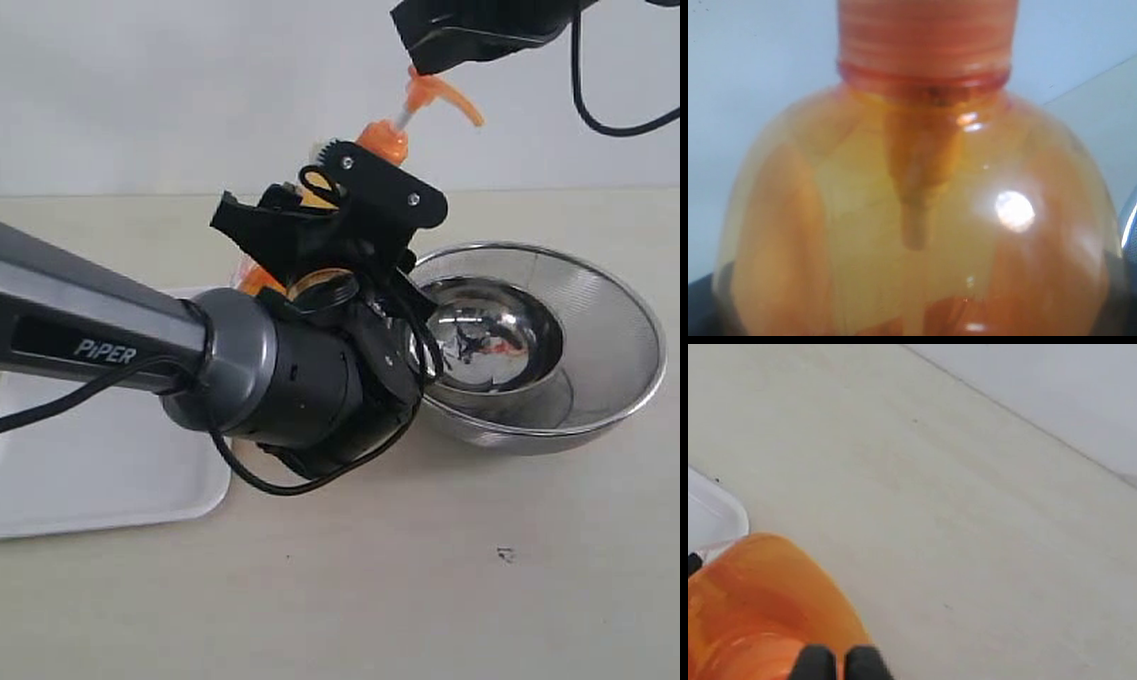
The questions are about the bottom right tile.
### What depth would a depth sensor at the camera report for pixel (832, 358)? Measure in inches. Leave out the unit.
19.9

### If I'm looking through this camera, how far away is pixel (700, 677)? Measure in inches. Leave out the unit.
8.8

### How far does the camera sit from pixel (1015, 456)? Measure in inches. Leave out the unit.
18.4

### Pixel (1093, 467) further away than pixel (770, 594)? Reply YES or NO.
YES

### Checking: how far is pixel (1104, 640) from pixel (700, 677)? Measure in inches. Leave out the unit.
10.2

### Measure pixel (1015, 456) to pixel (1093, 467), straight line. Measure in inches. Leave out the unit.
2.0

